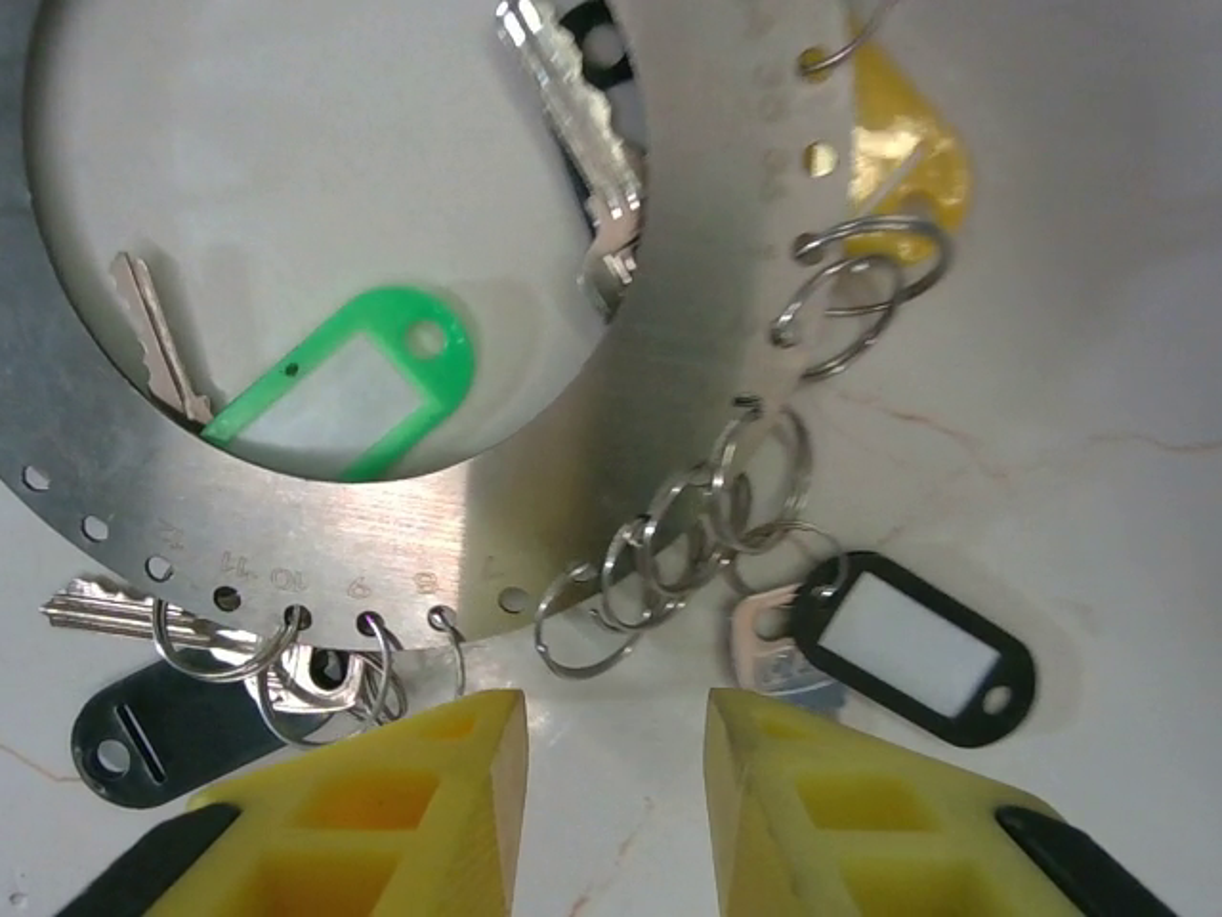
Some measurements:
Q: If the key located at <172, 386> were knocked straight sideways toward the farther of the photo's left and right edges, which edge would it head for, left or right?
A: right
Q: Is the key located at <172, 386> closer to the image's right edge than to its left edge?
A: no
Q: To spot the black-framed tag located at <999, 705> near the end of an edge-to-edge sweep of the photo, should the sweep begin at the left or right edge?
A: left
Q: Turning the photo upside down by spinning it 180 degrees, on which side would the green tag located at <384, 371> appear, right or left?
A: right
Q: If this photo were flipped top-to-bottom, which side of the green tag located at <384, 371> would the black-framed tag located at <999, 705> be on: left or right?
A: right
